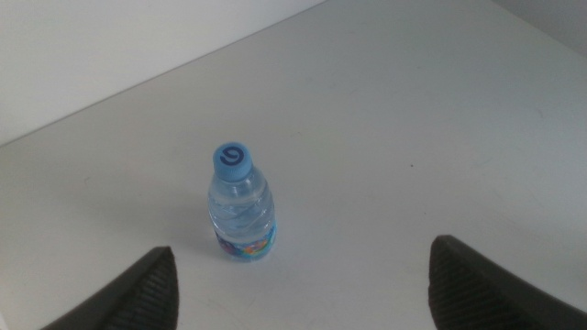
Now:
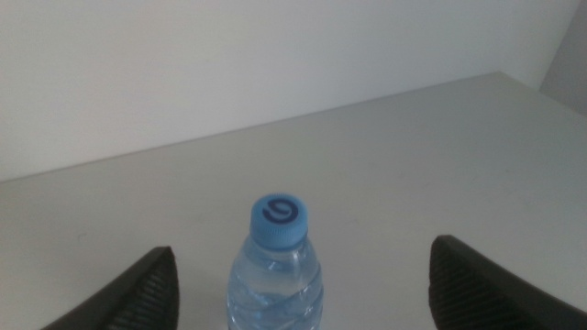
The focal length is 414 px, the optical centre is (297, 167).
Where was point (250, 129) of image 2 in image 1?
[203, 62]
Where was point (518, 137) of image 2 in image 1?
[435, 34]
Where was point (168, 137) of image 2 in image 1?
[132, 82]
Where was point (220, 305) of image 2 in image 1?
[205, 215]
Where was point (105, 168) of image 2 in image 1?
[86, 119]
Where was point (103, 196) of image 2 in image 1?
[92, 144]
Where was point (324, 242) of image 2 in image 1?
[276, 156]
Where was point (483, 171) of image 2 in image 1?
[402, 74]
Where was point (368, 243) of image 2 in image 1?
[309, 151]
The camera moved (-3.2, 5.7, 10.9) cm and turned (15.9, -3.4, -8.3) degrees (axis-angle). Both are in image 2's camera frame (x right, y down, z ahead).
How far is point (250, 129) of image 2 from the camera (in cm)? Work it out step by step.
In image 1: (203, 62)
Lens distortion: small
Without the rotation = (203, 62) rotated by (-15.9, 3.4, 8.3) degrees = (239, 169)
Parallax in y = 169 - 129 = 40 px
Pixels from centre = 169 - 167 = 2 px
Depth = (focal length · move down - pixels from centre · move ahead) / parallax = (414 · 5.7 - 2 · 10.9) / 40 = (2359.8 - 21.8) / 40 = 2338 / 40 = 58.5 cm
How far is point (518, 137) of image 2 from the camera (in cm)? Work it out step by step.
In image 1: (435, 34)
Lens distortion: small
Without the rotation = (435, 34) rotated by (-15.9, 3.4, 8.3) degrees = (466, 174)
Parallax in x = 466 - 518 = -52 px
Pixels from centre = 466 - 297 = 169 px
Depth = (focal length · move right - pixels from centre · move ahead) / parallax = (414 · (-3.2) - 169 · 10.9) / (-52) = (-1324.8 - 1842.1) / (-52) = -3166.9 / (-52) = 60.9 cm
